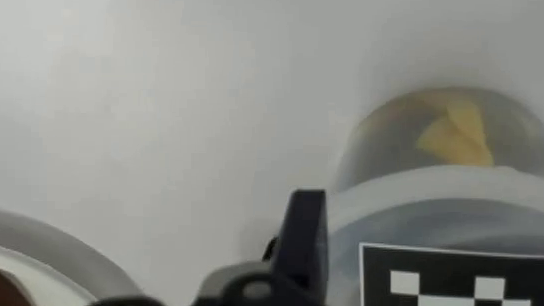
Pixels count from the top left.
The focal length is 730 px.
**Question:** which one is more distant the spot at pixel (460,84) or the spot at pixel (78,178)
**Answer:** spot at pixel (78,178)

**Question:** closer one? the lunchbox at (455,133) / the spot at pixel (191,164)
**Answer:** lunchbox at (455,133)

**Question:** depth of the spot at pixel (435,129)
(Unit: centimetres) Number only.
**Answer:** 22.9

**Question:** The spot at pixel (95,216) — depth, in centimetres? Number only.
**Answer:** 31.5

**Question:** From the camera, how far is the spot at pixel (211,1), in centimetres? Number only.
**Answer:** 25.2

